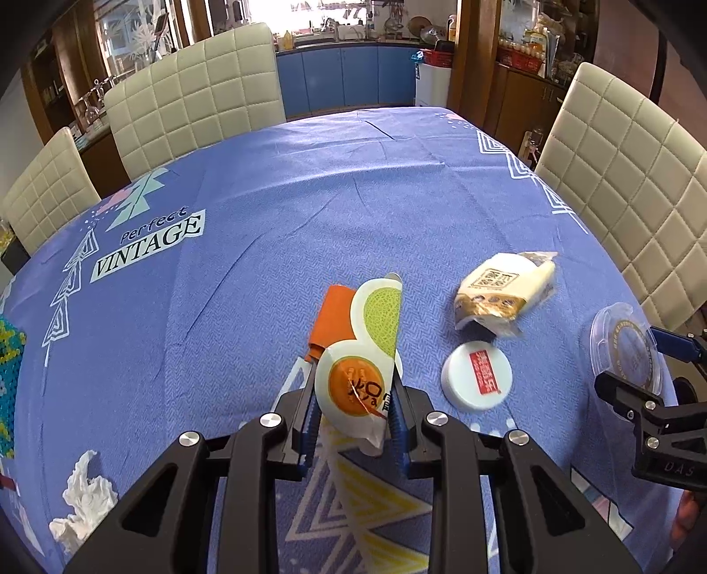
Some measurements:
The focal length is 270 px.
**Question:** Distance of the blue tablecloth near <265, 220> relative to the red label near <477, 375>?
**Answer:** 19.9 centimetres.

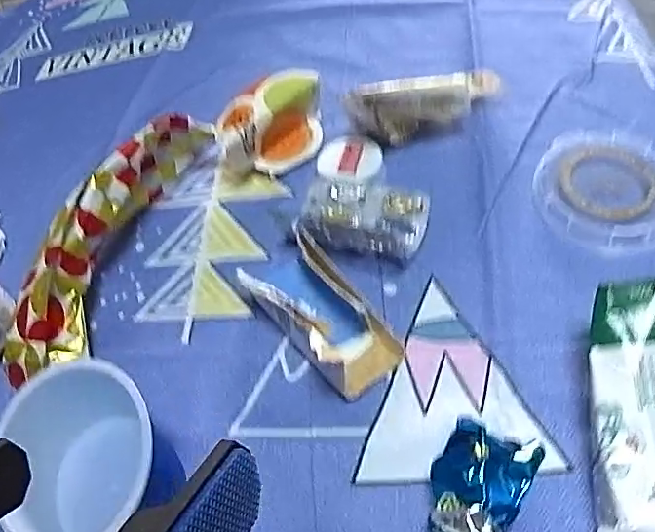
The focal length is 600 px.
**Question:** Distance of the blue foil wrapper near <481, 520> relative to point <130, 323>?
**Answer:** 21.6 centimetres.

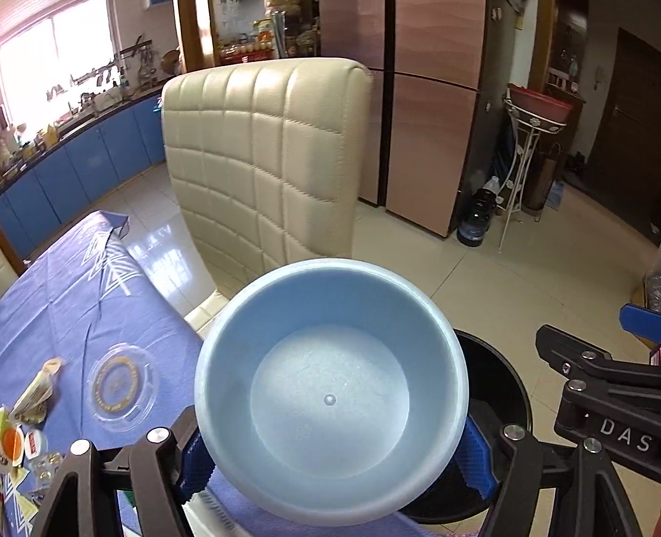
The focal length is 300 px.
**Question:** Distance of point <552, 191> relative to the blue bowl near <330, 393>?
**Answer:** 271.9 centimetres.

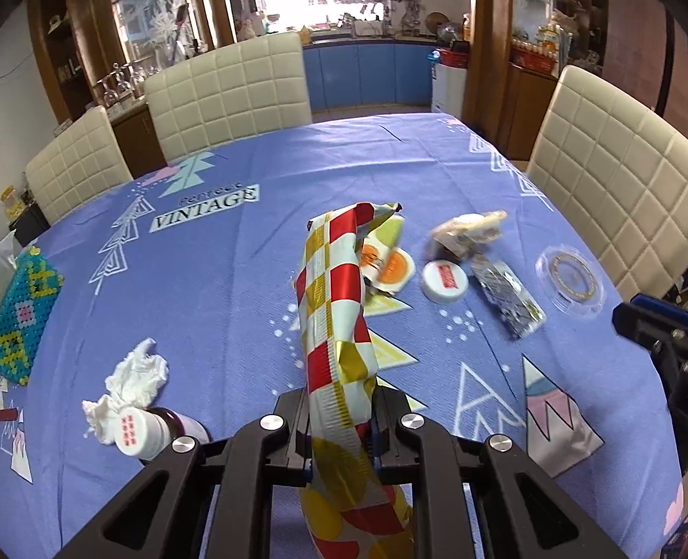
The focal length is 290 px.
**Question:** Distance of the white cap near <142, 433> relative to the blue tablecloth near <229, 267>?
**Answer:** 19.2 centimetres.

